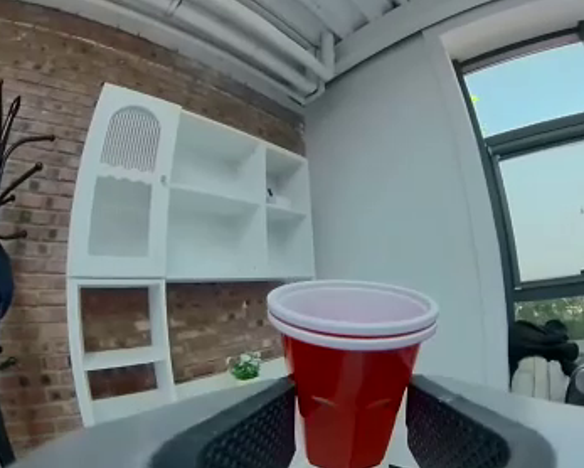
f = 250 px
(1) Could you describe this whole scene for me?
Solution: A gripper with black, textured fingers is in the foreground with red, white-rimmed plastic cupware between them. Behind it is a room with a brick wall, a white cabinet with open shelves and a small green plant. A plain pale wall and a tall dark-framed window are on the right, and white pipes run along the ceiling.
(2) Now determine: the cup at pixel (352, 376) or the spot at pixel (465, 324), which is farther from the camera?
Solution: spot at pixel (465, 324)
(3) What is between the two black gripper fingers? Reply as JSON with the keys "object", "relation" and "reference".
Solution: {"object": "red plastic cup with a white rim", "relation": "between", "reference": "black gripper fingers"}
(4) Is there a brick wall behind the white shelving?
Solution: Yes, there is.
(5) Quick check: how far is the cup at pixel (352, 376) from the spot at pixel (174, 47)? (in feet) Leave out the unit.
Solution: 6.1
